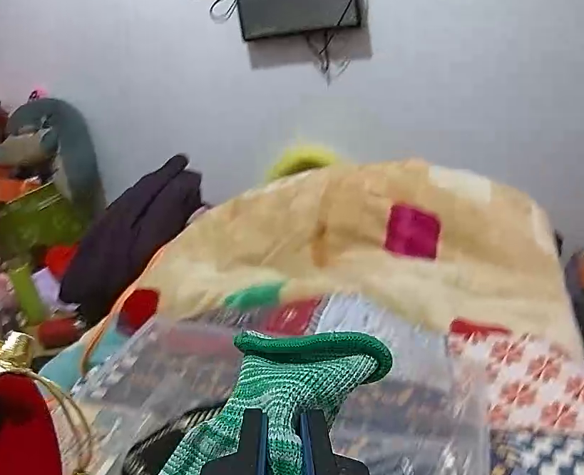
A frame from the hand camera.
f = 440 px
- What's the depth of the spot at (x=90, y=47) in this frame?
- around 158.7 cm
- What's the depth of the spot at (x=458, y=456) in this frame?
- around 27.4 cm
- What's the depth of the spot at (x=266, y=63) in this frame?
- around 147.5 cm
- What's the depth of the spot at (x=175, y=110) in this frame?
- around 162.4 cm
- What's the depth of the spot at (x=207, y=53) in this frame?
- around 150.8 cm
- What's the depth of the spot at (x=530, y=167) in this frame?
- around 136.4 cm
